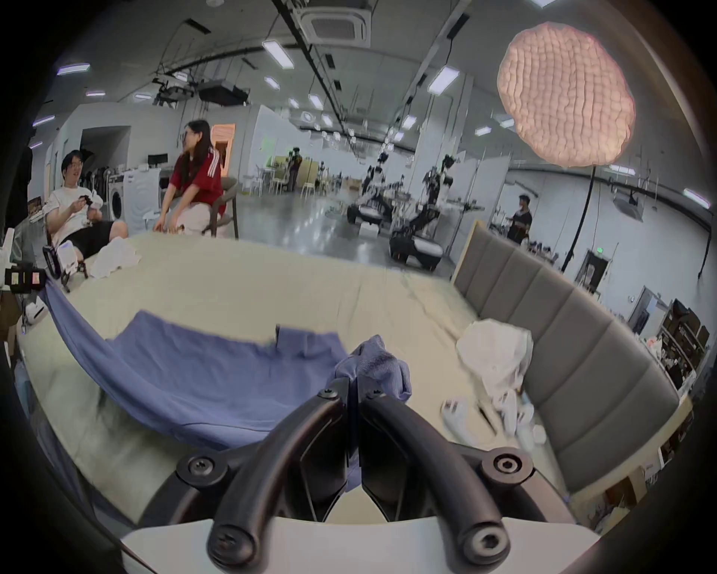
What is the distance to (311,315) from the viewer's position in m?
0.615

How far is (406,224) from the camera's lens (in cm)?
263.5

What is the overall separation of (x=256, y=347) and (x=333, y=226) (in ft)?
11.266

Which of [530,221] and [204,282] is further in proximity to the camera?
[530,221]

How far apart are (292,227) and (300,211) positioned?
1.252 metres

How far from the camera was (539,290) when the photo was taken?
519 mm

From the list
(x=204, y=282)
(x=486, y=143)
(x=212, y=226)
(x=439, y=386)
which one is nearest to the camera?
(x=439, y=386)

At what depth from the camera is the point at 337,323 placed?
61.0 cm

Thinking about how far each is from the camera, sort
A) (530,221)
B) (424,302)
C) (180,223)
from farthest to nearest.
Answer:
(530,221) → (180,223) → (424,302)

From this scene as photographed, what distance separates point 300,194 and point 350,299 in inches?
258.80

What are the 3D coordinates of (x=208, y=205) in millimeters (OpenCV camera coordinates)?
(-1046, -572, 1165)

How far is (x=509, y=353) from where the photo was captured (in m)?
0.505

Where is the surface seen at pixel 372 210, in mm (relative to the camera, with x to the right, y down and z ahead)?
(266, -1468, 3895)

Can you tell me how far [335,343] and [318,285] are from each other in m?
0.308

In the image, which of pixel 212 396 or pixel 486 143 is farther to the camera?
pixel 486 143

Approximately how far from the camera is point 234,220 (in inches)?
62.65

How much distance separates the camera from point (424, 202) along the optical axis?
8.244ft

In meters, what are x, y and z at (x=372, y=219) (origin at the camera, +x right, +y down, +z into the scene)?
(0.250, -1.266, 3.795)

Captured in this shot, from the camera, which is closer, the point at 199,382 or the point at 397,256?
the point at 199,382

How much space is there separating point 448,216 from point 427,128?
3065mm

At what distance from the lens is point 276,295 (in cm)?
65.8

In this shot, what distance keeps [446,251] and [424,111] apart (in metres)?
4.906

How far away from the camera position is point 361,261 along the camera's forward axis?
2459mm
